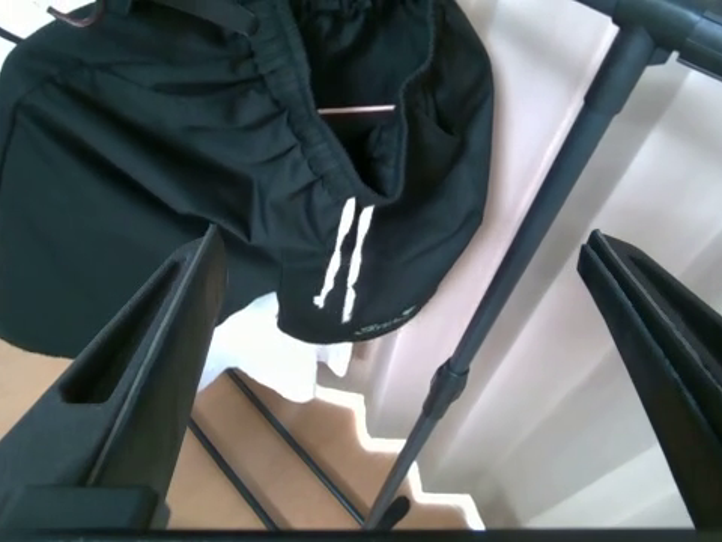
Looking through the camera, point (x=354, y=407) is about 135.1 cm away.
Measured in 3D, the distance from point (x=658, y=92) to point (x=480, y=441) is 77.3 cm.
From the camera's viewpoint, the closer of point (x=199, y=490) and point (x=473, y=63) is point (x=473, y=63).
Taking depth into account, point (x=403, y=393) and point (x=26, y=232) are 88.2 cm apart.
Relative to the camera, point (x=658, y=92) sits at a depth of 48.2 cm.
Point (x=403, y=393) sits 115.1 cm from the camera.
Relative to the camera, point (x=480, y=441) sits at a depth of 103.0 cm.
